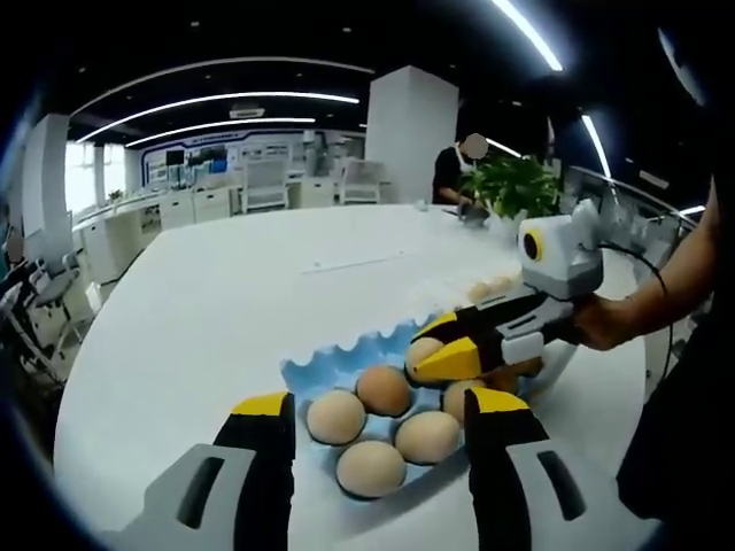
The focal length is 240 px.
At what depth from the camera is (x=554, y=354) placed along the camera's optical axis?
24.5 centimetres

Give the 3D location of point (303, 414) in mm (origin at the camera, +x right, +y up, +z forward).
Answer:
(-56, -105, 163)

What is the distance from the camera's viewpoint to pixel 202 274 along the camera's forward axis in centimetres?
40.2

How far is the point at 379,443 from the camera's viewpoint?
131 millimetres

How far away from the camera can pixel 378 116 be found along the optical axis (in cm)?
323.4

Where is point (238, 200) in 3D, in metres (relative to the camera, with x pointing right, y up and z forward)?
(-1.447, 0.833, 2.176)

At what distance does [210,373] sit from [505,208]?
882 mm

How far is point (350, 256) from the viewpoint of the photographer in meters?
0.532

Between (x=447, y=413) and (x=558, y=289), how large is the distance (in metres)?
0.130

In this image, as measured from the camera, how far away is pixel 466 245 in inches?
27.22

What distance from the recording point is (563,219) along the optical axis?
0.496 feet

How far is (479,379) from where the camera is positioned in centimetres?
17.4

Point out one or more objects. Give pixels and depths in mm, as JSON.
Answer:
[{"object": "white tabletop", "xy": [230, 310], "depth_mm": 313}, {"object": "blue egg tray", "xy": [322, 370], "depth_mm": 213}]

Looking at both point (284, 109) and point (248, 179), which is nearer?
point (248, 179)

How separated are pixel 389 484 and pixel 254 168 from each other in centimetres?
252.8

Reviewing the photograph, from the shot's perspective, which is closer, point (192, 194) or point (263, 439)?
point (263, 439)

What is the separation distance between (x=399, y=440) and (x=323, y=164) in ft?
11.370

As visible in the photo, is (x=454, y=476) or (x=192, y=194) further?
(x=192, y=194)
